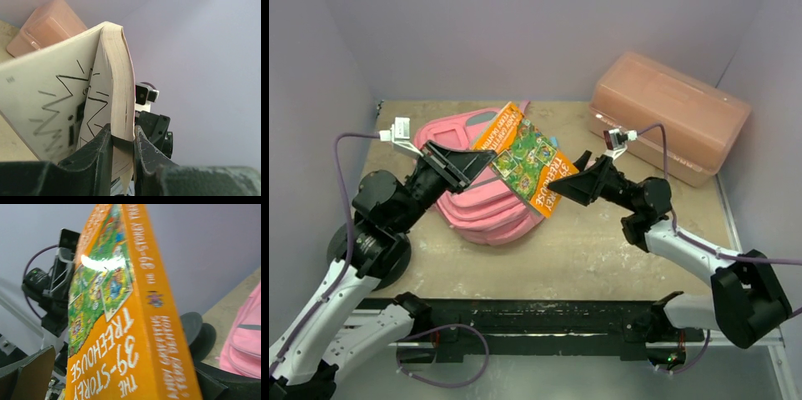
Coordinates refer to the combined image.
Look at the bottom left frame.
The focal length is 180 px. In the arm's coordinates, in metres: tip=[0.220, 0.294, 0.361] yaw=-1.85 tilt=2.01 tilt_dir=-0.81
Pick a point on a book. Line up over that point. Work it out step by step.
Book: pixel (124, 306)
Where the gripper would land: (106, 347)
Offset right in the image ≈ 0.035 m
Offset up in the image ≈ -0.027 m, after correcting for the viewing angle (in raw pixels, the point is above the landing spot)
Image right, in the arm's axes = (cos(yaw), sin(yaw)) = (cos(-1.85), sin(-1.85)) = (-0.276, -0.961)
Image up, in the arm's axes = (-sin(yaw), cos(yaw)) = (0.961, -0.276)
Move = offset right · image right + offset up · image up = 0.035 · (-0.276, -0.961) + (-0.027) · (0.961, -0.276) = (-0.036, -0.026) m
New position = tip + move = (0.220, 0.294) + (-0.036, -0.026) = (0.184, 0.268) m
Distance to move = √((-0.036)² + (-0.026)²) = 0.044 m
Lined up before moving (within 0.02 m)? 0.044 ≥ 0.02, so no
